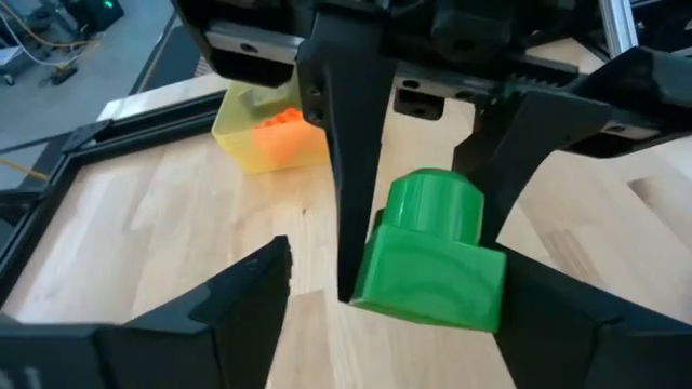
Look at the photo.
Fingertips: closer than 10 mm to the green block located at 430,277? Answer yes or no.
No
